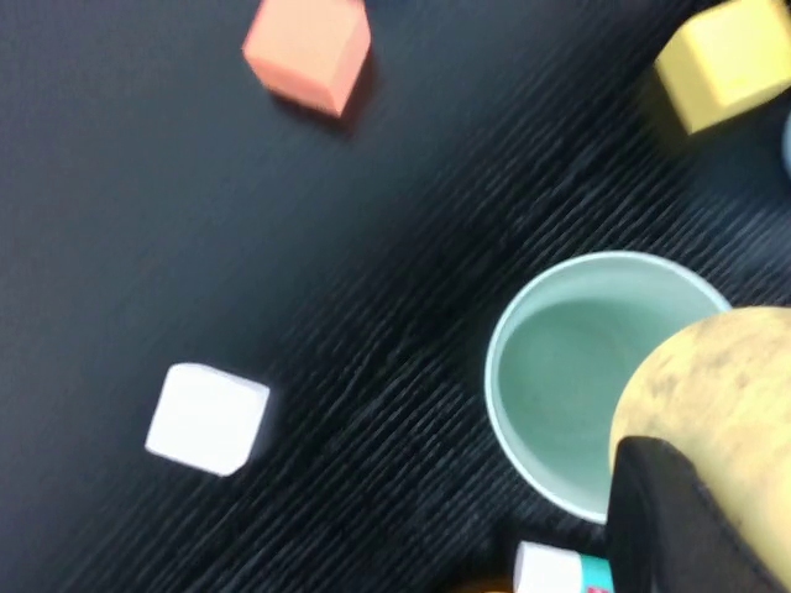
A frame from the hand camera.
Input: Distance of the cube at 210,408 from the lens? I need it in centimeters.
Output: 29.4 cm
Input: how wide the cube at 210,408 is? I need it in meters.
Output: 0.041 m
